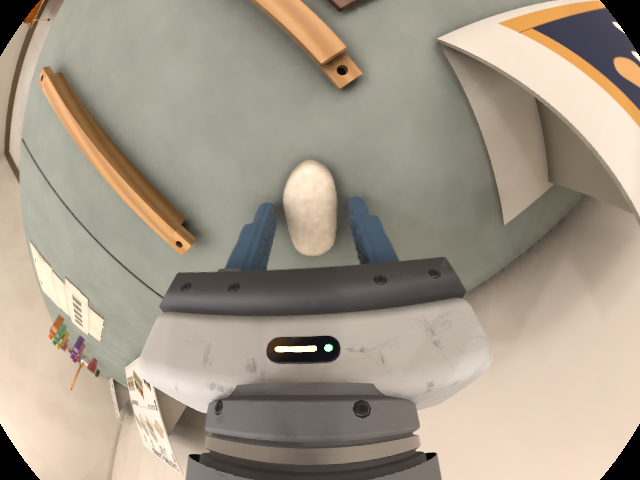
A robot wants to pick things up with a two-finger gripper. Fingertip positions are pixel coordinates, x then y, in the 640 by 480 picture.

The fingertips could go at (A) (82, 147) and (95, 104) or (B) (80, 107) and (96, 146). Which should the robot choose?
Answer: A

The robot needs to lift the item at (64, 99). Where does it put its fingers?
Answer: [[104, 183], [108, 105]]

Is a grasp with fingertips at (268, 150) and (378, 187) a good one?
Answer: No

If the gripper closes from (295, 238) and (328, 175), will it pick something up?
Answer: No

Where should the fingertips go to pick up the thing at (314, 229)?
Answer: [[272, 214], [349, 205]]

